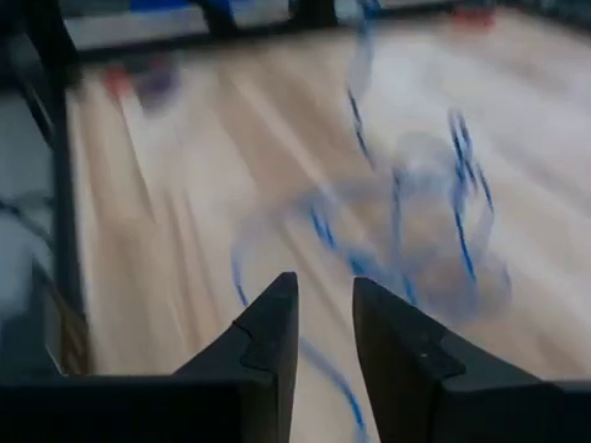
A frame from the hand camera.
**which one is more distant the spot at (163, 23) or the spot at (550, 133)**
That would be the spot at (163, 23).

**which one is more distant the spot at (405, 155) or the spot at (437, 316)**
That would be the spot at (405, 155).

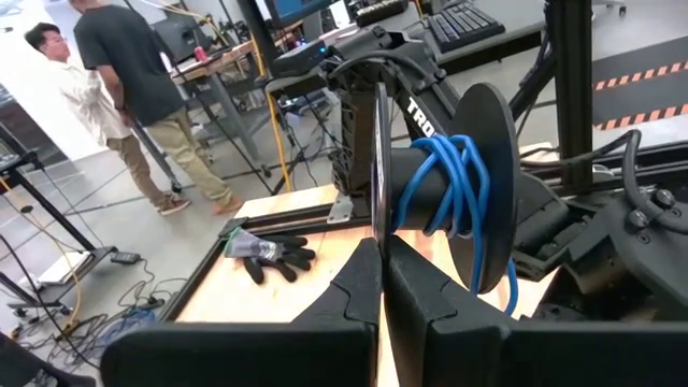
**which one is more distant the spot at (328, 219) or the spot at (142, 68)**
That would be the spot at (142, 68).

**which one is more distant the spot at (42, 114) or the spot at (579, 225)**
That would be the spot at (42, 114).

